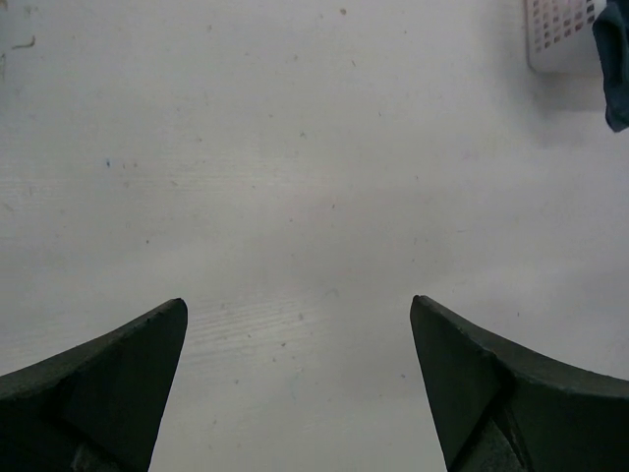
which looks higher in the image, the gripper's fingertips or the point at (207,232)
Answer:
the point at (207,232)
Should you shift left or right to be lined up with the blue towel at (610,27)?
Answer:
right
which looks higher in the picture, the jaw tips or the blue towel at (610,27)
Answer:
the blue towel at (610,27)
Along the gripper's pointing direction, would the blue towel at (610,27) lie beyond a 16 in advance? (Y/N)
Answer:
N
